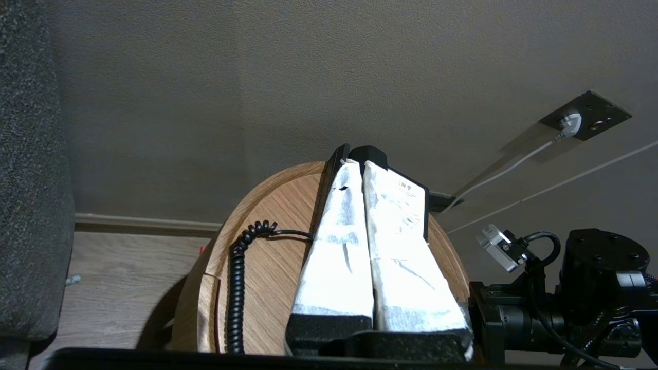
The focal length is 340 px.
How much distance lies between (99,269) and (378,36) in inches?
30.96

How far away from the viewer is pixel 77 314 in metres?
0.714

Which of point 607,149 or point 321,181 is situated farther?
point 607,149

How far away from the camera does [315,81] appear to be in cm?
45.9

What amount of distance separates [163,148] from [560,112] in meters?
0.699

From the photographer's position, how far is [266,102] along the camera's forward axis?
1.581 feet

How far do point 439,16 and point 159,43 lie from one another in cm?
32.0

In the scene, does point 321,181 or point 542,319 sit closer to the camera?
point 542,319

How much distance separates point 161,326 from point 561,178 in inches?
43.09

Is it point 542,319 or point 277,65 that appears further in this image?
point 277,65

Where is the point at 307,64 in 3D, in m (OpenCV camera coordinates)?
(-0.033, -0.156, 0.429)

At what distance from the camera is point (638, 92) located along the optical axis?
1.934 feet

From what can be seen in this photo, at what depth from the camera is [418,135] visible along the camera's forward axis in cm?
62.5

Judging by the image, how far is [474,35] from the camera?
42.4 cm

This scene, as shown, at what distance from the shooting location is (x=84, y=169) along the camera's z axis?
0.569 meters

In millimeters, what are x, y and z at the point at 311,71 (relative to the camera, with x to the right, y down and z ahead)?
(-28, -151, 440)

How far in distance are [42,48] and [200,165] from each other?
1.085 feet

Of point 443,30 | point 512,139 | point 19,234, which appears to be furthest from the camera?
point 512,139

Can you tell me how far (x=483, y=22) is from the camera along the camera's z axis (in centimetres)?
40.7

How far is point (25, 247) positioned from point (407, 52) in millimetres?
472

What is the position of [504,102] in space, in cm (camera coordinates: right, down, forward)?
(28.9, -14.1, 56.5)

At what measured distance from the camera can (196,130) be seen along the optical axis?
1.700ft

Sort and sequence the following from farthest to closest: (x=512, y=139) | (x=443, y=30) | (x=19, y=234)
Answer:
(x=512, y=139) → (x=443, y=30) → (x=19, y=234)
